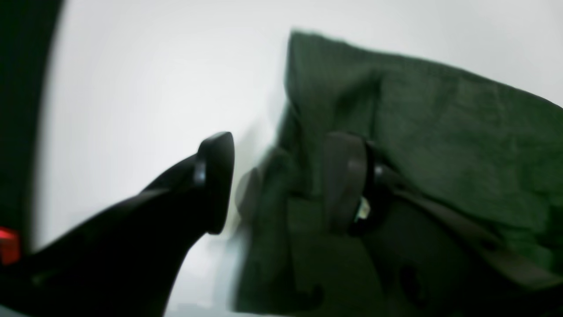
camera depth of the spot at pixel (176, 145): 15.2 centimetres
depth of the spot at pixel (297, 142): 14.7 centimetres
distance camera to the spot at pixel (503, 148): 16.6 centimetres
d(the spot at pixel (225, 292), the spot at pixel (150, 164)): 9.6 centimetres
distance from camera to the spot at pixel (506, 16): 17.9 centimetres
